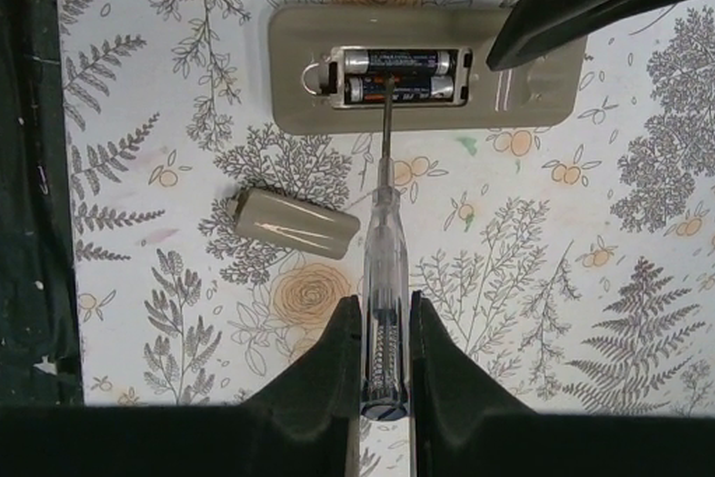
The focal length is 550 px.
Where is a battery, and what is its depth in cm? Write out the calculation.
Location: (402, 62)
Edge pixels: (343, 61), (452, 63)
Size in the image = sqrt((452 - 343)**2 + (63 - 61)**2) = 109 px
Actual size ~ 4.3 cm
Depth = focal length * actual size / size in the image = 550 * 4.3 / 109 = 21.7 cm
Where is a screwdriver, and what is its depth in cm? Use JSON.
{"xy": [386, 307], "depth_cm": 12.6}
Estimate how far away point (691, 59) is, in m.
0.265
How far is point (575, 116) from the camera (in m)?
0.264
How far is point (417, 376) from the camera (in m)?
0.092
